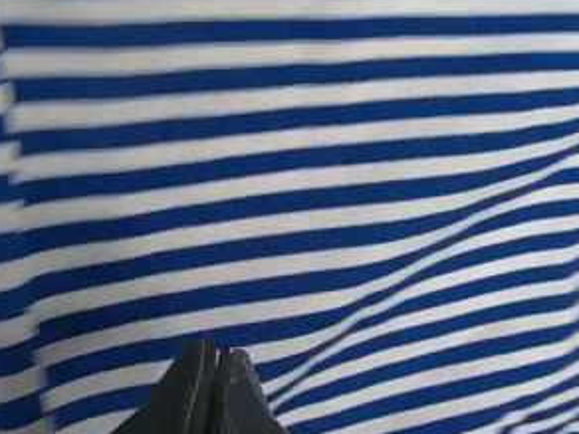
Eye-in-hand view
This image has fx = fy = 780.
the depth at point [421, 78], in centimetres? Estimated at 19.1 cm.
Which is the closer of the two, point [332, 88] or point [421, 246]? The nearer one is point [332, 88].
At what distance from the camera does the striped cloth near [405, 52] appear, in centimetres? 18.5 cm from the camera.
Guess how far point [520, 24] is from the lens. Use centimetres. Depth: 20.5 cm.
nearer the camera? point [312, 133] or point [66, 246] That's point [66, 246].
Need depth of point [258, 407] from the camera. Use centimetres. Estimated at 10.9 cm.
